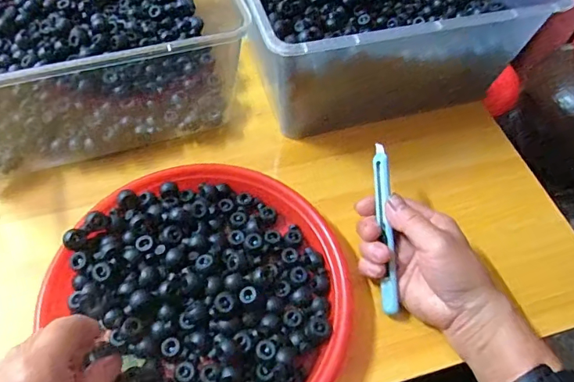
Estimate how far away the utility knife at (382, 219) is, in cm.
39.4
